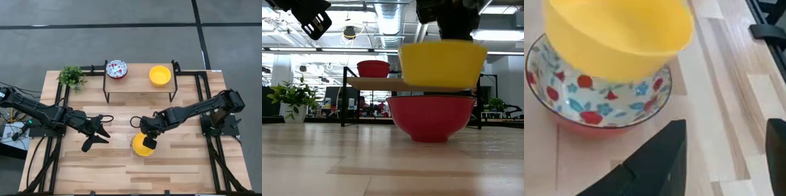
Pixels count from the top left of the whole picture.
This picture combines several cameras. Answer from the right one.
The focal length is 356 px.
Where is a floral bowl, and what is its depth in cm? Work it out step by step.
Pixel: (599, 99)
Edge pixels: (526, 71), (664, 105)
Apparent size = √((664 - 526)² + (105 - 71)²) = 142 px
True size ≈ 11.1 cm
Depth = focal length × true size / apparent size = 356 × 11.1 / 142 = 27.8 cm
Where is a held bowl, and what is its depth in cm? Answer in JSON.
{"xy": [616, 14], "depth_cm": 29.8}
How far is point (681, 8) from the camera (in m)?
0.282
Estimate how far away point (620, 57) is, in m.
0.225
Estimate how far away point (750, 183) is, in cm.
34.2
